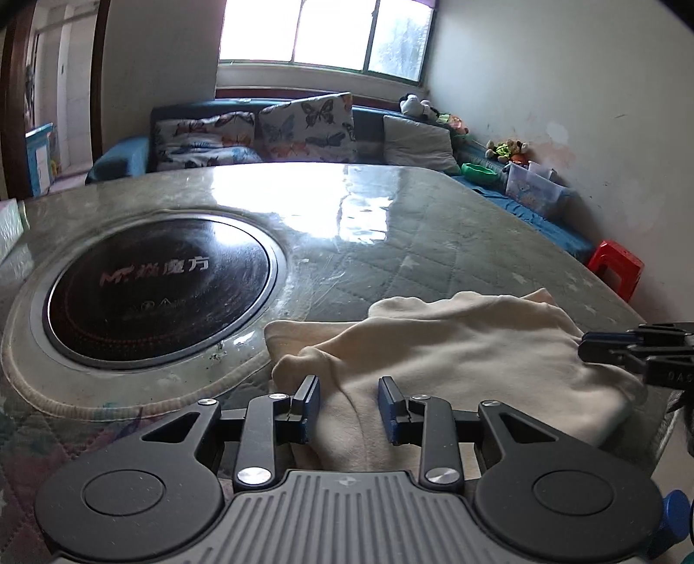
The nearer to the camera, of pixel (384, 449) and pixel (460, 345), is pixel (384, 449).
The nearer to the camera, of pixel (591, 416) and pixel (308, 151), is pixel (591, 416).
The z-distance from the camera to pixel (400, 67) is 2.523 m.
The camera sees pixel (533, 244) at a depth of 0.452 m.
